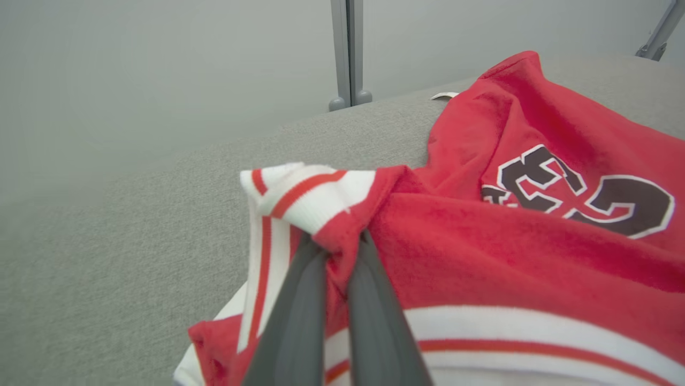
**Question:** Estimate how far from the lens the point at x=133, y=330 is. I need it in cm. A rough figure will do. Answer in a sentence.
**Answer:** The estimated depth of the point at x=133, y=330 from the camera is 14 cm.

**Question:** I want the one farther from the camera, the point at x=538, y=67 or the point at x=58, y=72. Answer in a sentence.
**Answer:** Of the point at x=538, y=67 and the point at x=58, y=72, the one farther from the camera is the point at x=58, y=72.

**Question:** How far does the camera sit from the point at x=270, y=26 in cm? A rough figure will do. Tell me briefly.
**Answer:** The point at x=270, y=26 is at a depth of 46 cm.

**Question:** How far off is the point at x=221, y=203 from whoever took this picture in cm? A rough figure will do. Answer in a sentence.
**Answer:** Looking through the camera, the point at x=221, y=203 is about 21 cm away.

